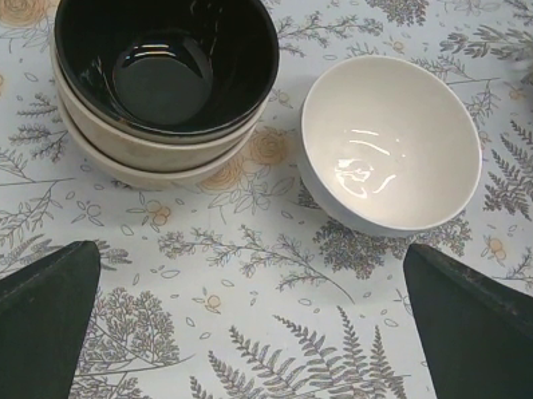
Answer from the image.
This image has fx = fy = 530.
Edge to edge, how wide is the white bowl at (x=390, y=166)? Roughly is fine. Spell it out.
eleven centimetres

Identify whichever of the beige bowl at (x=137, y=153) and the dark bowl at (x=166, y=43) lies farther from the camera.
the dark bowl

